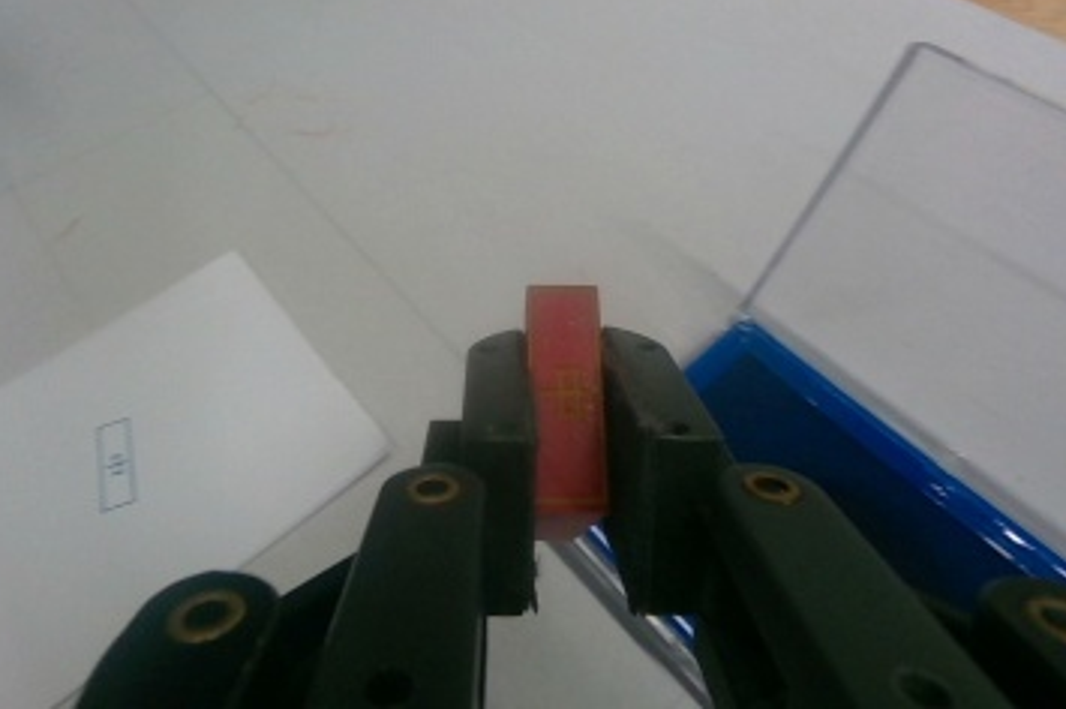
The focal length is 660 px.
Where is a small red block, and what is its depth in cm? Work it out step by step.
Pixel: (566, 395)
Edges: (561, 285), (573, 537)
Size in pixels = sqrt((573 - 561)^2 + (537 - 285)^2) = 252 px
Physical size: about 3.9 cm
Depth = focal length * physical size / size in pixels = 660 * 3.9 / 252 = 10.2 cm
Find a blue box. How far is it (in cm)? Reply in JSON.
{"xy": [845, 470], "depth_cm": 17.4}
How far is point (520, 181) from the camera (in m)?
0.257
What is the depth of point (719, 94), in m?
0.280
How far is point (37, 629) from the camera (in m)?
0.176
